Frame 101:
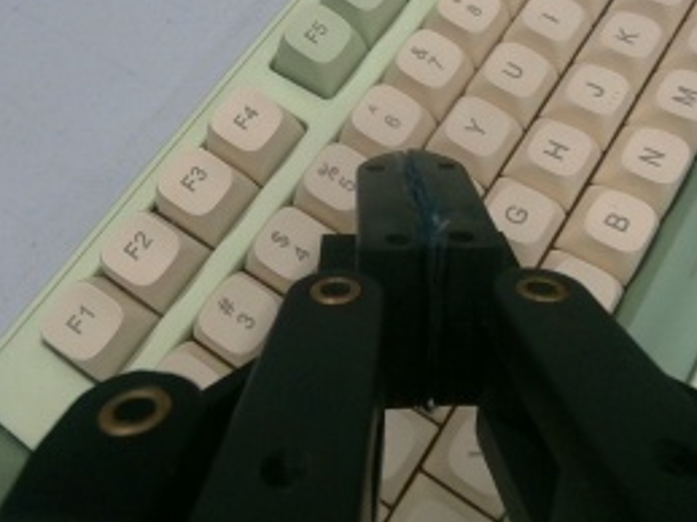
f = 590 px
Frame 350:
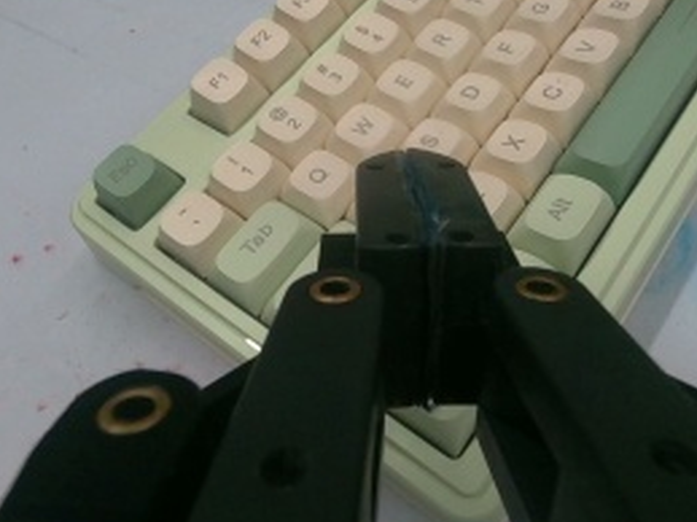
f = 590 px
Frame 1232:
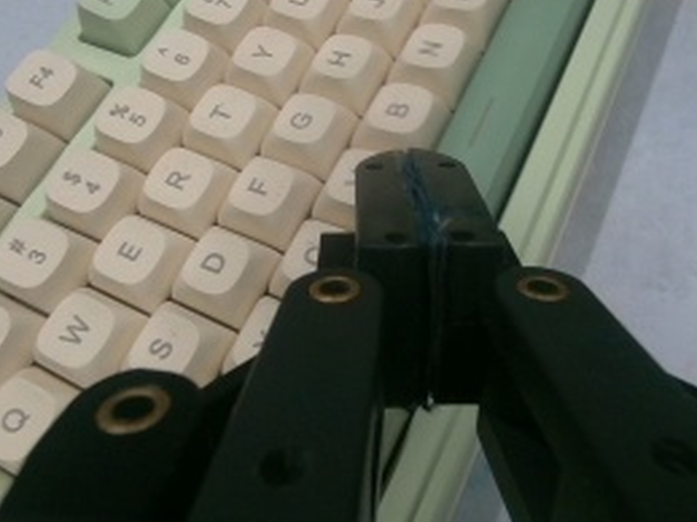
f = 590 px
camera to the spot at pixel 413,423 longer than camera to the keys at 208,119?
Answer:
no
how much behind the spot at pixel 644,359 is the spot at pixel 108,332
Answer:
5.3 centimetres
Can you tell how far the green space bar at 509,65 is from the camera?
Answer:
12.7 centimetres
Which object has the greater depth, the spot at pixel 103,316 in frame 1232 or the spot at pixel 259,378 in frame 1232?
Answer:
the spot at pixel 103,316 in frame 1232
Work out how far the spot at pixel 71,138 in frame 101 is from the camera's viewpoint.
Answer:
19.0 centimetres
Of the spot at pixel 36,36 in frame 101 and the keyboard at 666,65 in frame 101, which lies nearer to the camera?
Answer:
the keyboard at 666,65 in frame 101
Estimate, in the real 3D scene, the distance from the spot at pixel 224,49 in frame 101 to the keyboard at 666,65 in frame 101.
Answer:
13.4 centimetres
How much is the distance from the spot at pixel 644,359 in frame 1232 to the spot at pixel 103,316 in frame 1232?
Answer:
9.8 centimetres
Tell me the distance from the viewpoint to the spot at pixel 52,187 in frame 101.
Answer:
18.5 centimetres
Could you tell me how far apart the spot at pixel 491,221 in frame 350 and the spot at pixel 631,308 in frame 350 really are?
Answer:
6.8 centimetres
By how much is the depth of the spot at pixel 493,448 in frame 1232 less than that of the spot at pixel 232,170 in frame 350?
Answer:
7.3 centimetres
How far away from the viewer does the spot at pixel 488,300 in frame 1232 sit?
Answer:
7.9 centimetres
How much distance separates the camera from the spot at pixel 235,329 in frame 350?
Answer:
14.2 centimetres
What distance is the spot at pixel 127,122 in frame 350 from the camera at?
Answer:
23.1 centimetres
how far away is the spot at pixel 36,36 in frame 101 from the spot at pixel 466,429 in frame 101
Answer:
19.9 centimetres
